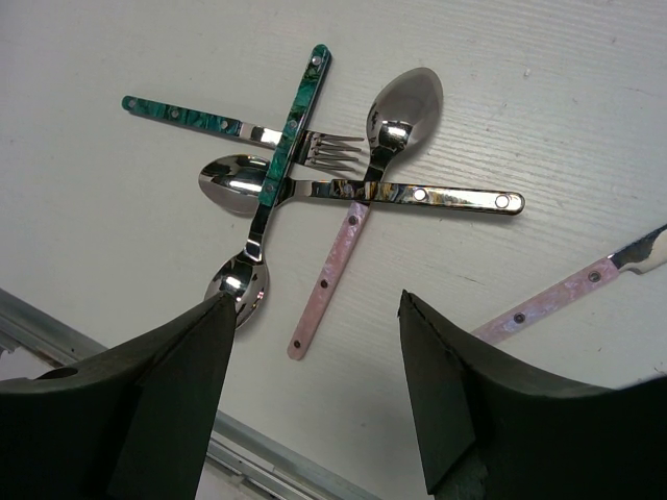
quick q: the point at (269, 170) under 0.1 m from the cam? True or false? False.
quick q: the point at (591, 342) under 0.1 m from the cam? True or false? False.
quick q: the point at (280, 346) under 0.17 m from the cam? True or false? False.
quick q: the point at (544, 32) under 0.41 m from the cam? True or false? True.
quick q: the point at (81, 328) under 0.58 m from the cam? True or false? True.
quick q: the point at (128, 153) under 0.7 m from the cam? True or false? True.
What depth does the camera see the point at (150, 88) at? Around 0.329 m.
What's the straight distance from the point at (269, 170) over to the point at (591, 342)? Around 0.225 m.
